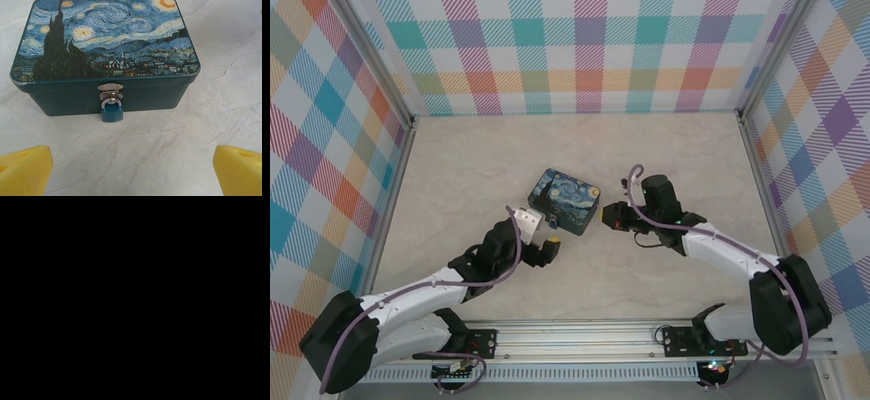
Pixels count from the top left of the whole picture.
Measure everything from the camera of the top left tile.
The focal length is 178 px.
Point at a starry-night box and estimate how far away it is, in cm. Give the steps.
Location: (107, 38)
Opposite edges: (15, 56), (196, 54)
Size in the image = √((196 - 15)² + (56 - 54)²) = 181 px
Real size ≈ 17.3 cm
Distance = focal length × real size / size in the image = 178 × 17.3 / 181 = 17.0 cm
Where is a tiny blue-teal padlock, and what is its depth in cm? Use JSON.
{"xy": [111, 112], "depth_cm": 19.3}
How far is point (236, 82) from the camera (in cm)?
25.3
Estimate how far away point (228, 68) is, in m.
0.266
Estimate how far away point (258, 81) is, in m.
0.255
